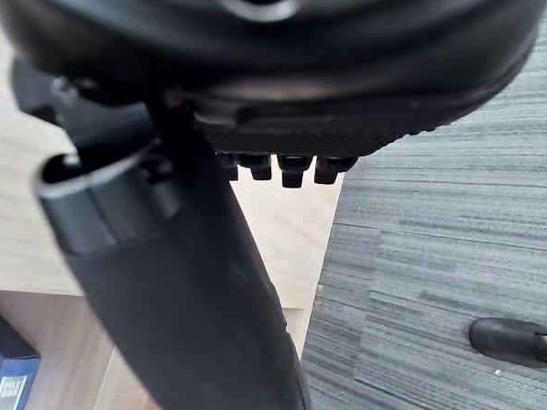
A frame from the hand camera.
closest between the spot at pixel (454, 373) and the spot at pixel (470, 173):
The spot at pixel (454, 373)
the spot at pixel (356, 364) depth value:
565 mm
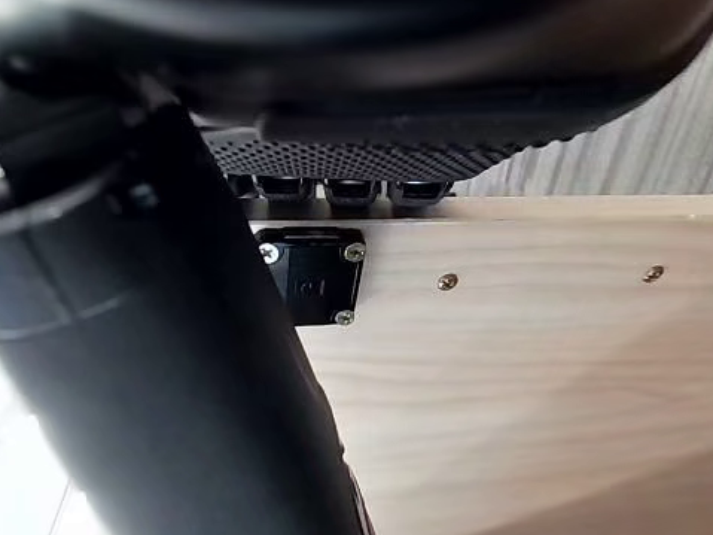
closest between the spot at pixel (450, 510) and the spot at pixel (657, 45):
The spot at pixel (657, 45)
the spot at pixel (474, 382) depth value:
243 mm
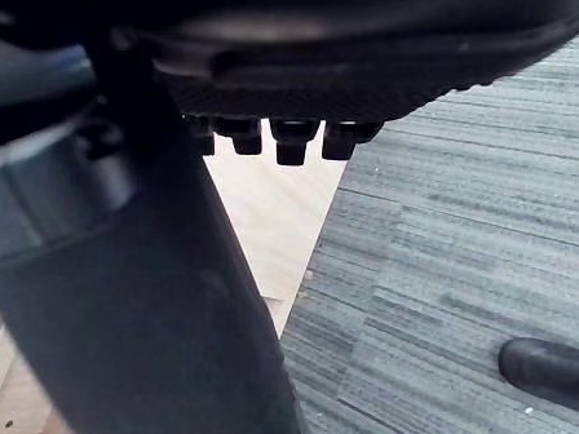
closest between the spot at pixel (22, 200) and the spot at pixel (393, 224):
The spot at pixel (22, 200)
the spot at pixel (326, 385) depth value:
628 mm
